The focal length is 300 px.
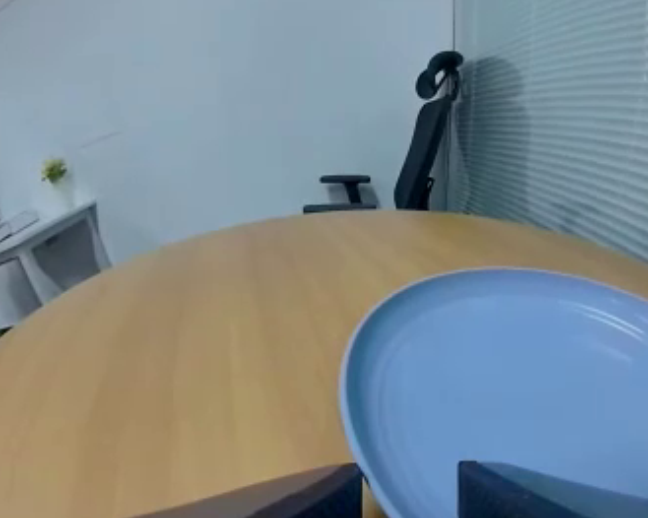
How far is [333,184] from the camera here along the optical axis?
1601mm

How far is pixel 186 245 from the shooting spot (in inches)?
20.03

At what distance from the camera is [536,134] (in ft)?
2.161

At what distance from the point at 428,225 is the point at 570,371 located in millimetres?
370

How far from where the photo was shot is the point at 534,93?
0.643 m

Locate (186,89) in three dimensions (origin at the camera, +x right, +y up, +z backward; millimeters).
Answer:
(-710, 852, -1472)

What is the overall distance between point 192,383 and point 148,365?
2.20 inches

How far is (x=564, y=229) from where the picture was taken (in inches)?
22.42

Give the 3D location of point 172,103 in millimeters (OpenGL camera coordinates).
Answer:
(-786, 796, -1496)

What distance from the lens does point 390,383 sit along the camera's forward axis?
160 millimetres

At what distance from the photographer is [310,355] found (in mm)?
219

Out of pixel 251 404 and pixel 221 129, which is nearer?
pixel 251 404

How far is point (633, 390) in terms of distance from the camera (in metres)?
0.093

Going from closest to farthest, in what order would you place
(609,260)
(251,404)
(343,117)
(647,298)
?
(251,404) → (647,298) → (609,260) → (343,117)

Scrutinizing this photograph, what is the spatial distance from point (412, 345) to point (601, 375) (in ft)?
0.394

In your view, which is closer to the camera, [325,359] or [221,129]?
[325,359]

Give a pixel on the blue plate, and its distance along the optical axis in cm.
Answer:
(566,394), 10.7 cm

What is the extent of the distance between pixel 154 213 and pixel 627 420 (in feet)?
6.546
